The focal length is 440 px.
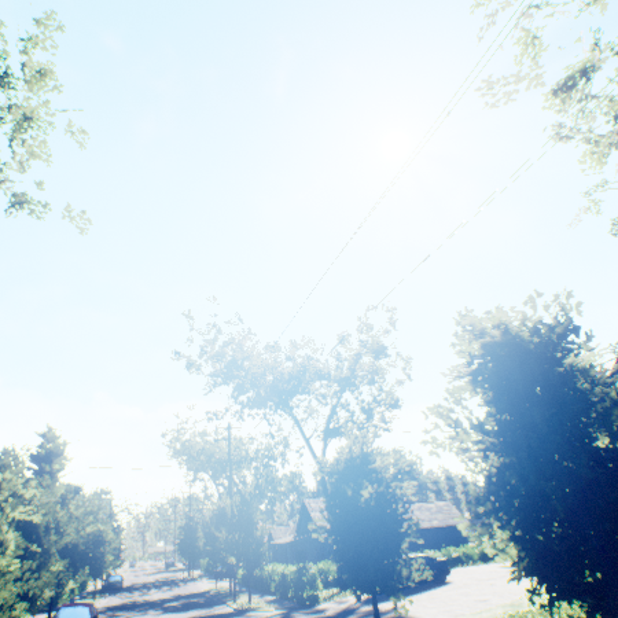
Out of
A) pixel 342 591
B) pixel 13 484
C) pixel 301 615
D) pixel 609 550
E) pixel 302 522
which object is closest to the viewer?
pixel 609 550

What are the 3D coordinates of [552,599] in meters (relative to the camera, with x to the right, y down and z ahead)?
(3.78, 4.57, 7.00)

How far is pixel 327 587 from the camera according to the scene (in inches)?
1284

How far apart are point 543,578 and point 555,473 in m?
1.60

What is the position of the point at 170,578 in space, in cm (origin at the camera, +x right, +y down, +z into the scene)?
(-1886, 3677, 5670)

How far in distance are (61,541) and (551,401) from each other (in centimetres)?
1832

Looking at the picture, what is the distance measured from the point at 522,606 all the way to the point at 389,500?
9.40 meters

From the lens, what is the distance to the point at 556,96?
8.96 m

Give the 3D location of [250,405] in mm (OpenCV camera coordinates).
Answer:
(-4769, 7825, 34353)

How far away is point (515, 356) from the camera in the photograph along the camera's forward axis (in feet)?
24.7

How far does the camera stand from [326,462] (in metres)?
14.5

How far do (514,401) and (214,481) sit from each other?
6708cm

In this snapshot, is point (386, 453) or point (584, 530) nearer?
point (584, 530)

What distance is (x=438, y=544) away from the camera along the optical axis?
133 ft

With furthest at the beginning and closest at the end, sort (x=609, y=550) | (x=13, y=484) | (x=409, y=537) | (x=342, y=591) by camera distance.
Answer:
1. (x=342, y=591)
2. (x=409, y=537)
3. (x=13, y=484)
4. (x=609, y=550)

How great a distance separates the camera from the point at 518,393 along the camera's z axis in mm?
6951

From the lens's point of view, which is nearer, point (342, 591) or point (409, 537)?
point (409, 537)

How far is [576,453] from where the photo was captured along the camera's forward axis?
6.74 m

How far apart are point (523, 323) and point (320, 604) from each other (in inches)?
906

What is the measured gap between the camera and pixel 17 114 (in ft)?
39.5

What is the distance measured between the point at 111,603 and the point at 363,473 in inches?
1259

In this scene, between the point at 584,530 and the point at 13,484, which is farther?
the point at 13,484

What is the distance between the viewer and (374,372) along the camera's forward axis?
3493 cm
